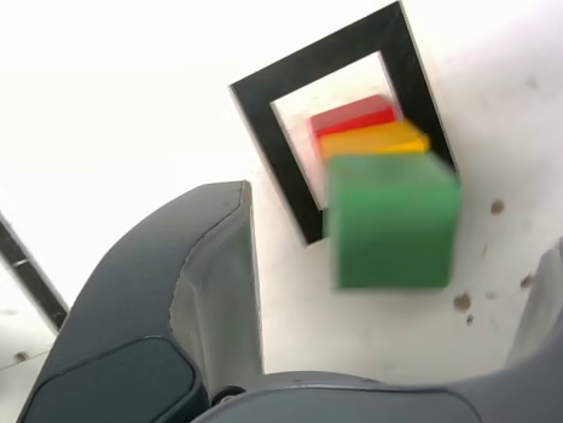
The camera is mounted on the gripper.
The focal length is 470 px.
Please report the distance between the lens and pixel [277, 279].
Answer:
Roughly 0.303 meters.
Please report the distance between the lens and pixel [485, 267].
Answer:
Roughly 0.296 meters.
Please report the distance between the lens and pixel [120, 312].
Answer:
Roughly 0.077 meters.
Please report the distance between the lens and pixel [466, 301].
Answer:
Roughly 0.305 meters.
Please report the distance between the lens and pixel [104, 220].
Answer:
Roughly 0.290 meters.
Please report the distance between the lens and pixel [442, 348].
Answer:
Roughly 0.318 meters.
